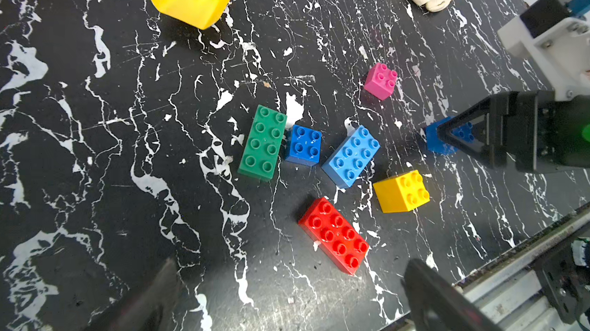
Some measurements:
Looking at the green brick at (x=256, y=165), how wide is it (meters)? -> about 0.031 meters
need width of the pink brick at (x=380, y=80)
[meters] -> about 0.037 meters
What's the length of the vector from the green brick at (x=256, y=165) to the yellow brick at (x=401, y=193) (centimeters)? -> about 14.5 centimeters
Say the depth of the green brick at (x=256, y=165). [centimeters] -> about 21.2 centimeters
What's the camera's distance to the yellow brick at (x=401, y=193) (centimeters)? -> about 23.3 centimeters
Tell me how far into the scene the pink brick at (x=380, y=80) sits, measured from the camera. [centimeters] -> about 28.9 centimeters
